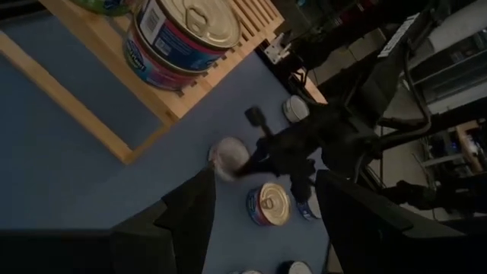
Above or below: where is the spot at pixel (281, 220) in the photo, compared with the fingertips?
below
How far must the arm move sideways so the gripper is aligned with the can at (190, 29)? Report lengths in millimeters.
53 mm left
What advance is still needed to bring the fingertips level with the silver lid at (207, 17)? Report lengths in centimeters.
13.3 cm
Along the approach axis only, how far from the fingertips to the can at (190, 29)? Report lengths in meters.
0.110 m
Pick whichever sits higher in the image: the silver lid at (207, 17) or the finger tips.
the silver lid at (207, 17)
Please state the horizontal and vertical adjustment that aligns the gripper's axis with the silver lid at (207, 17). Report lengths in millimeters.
43 mm left, 81 mm up
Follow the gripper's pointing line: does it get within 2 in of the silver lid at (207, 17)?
no
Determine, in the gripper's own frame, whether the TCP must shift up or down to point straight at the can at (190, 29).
up
